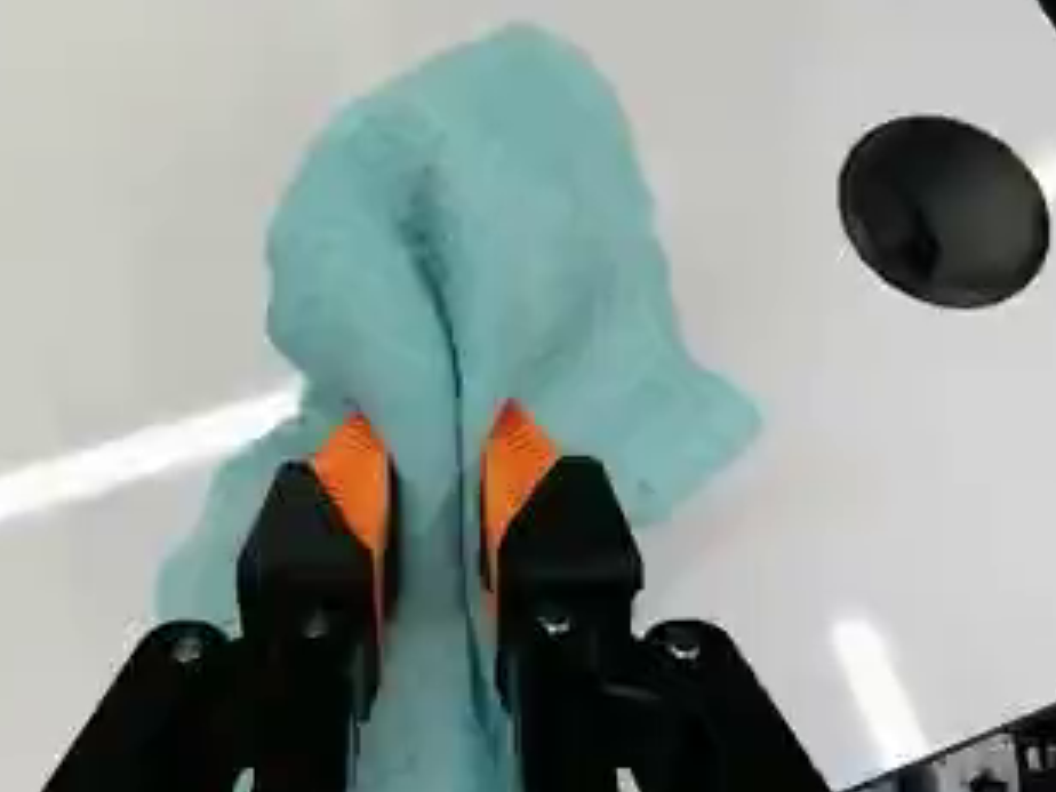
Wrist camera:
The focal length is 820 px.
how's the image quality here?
it's a bit soft and blurry, with bright glare streaks on the white surface.

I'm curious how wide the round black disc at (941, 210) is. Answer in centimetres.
9.0

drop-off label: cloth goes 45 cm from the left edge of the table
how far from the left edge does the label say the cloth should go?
the label says 45 cm from the left edge.

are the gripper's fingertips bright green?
no, the fingertips are orange.

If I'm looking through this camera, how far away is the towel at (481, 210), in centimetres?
16.2

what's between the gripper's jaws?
a light teal cloth

